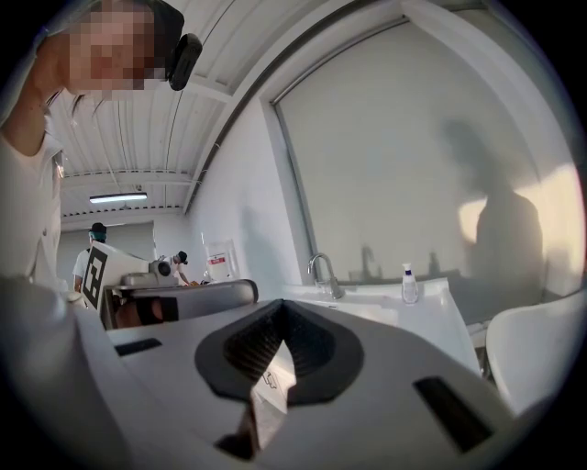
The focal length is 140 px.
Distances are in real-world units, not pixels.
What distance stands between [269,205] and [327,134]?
2.162ft

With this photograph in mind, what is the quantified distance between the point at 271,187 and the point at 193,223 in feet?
11.475

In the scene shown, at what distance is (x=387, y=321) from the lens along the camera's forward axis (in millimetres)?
416

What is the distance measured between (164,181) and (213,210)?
1.267m

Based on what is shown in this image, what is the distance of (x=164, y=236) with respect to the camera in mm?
3272

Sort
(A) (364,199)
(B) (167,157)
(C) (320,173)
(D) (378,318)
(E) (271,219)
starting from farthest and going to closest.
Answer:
1. (B) (167,157)
2. (E) (271,219)
3. (C) (320,173)
4. (A) (364,199)
5. (D) (378,318)

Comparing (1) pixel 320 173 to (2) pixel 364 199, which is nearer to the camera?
(2) pixel 364 199

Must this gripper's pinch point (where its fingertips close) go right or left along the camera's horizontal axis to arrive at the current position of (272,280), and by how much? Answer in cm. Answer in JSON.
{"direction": "left", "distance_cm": 11.9}

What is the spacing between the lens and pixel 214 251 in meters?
1.521

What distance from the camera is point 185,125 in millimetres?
1250

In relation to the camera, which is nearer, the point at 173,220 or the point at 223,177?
the point at 223,177

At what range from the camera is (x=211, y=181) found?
200.4cm

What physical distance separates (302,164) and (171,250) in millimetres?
4339

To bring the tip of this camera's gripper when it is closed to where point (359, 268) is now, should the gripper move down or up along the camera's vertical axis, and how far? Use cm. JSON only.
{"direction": "down", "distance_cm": 14.5}

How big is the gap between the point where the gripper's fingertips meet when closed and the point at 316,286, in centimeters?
73.8

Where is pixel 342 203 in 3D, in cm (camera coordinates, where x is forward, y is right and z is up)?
(79.7, 32.9, 19.2)

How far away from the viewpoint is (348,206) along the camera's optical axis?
2.546ft

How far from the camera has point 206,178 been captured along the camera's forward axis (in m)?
2.198

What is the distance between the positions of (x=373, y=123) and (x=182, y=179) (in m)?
3.066

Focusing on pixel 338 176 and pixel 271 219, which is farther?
pixel 271 219

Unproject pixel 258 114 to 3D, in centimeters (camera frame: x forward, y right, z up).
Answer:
(104.5, -28.0, 113.2)

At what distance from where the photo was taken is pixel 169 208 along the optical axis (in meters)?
3.397

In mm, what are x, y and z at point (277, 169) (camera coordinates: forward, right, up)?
(945, -77, 474)

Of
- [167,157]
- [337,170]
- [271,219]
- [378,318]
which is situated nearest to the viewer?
[378,318]

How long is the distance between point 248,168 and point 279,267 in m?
0.943

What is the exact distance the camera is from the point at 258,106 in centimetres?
103.7

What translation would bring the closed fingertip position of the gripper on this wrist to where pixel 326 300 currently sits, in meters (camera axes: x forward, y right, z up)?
(0.542, 0.203, -0.278)
